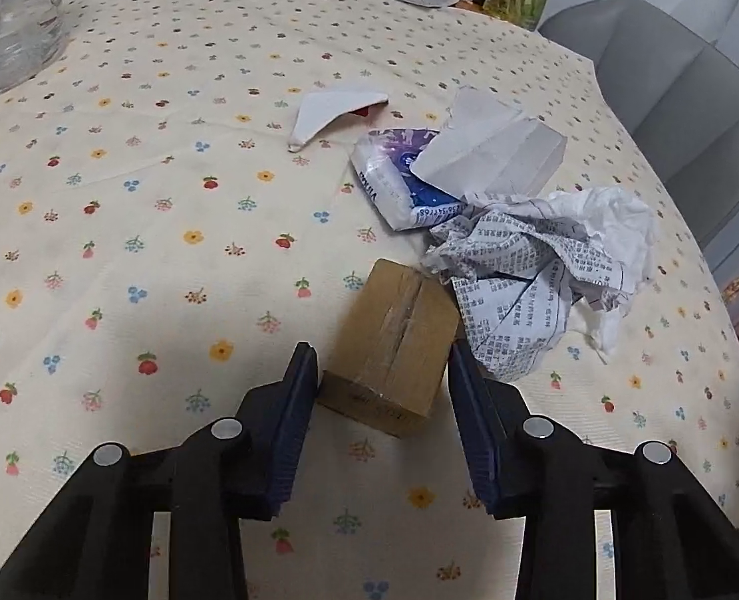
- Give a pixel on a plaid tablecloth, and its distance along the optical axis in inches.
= Not in frame.
- Can you see a brown cardboard box?
= Yep.
- Find the cream tablecloth and give the pixel.
= column 114, row 236
